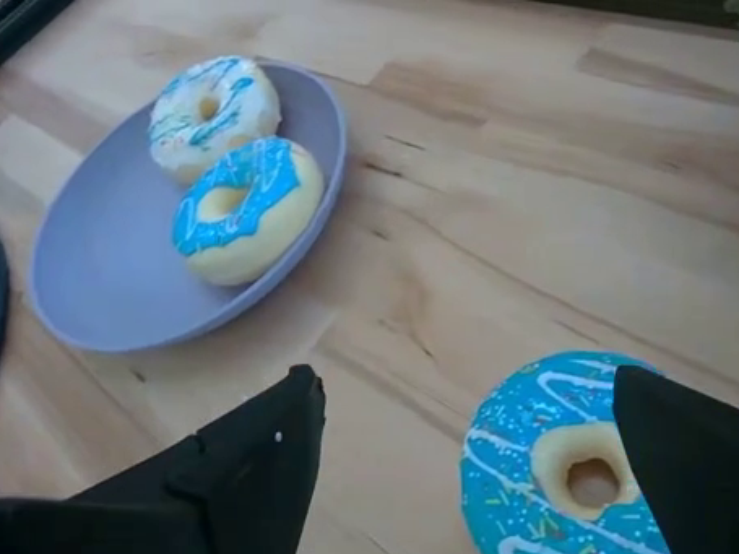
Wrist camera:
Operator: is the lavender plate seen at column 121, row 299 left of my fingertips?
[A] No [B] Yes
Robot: B
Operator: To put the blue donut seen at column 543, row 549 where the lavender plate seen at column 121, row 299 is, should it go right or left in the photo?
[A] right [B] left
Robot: B
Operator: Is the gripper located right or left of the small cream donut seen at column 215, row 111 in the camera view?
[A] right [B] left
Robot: A
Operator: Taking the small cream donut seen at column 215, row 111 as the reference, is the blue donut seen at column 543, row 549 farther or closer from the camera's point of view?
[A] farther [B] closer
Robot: B
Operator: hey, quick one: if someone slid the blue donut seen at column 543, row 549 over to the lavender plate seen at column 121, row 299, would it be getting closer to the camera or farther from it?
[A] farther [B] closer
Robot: A
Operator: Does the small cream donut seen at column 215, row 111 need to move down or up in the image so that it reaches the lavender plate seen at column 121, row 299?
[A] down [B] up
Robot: A
